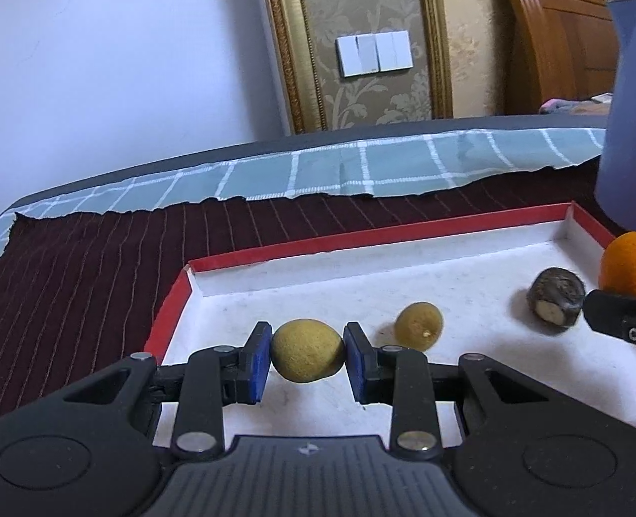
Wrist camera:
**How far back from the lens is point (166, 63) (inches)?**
around 28.1 inches

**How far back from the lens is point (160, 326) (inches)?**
around 8.6 inches

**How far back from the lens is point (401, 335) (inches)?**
around 8.1 inches

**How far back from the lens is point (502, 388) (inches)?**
around 3.3 inches

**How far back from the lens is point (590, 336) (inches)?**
around 7.5 inches

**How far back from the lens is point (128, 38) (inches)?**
around 25.8 inches

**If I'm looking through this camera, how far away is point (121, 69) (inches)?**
around 27.1 inches

